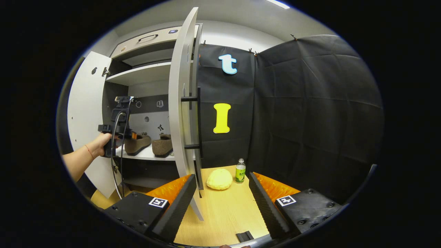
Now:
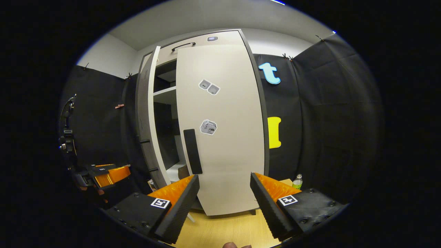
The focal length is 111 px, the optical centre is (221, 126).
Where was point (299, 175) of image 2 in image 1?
[241, 160]
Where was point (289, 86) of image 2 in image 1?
[245, 78]
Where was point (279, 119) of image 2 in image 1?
[229, 106]
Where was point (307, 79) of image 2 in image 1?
[265, 72]
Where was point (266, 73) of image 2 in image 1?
[223, 64]
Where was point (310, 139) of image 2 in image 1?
[260, 128]
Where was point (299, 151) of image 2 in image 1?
[249, 138]
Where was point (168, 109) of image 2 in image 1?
[125, 90]
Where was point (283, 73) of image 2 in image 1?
[242, 65]
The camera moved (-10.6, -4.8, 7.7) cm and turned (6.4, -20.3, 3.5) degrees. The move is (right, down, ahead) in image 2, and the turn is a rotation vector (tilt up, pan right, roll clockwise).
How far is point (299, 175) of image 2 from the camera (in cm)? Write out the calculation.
Same point in image 1: (241, 160)
Lens distortion: too large to triangulate
Depth by eye ~ 48.6 cm
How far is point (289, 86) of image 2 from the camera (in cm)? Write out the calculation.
Same point in image 1: (245, 78)
Lens distortion: too large to triangulate
Depth by eye ~ 93.0 cm
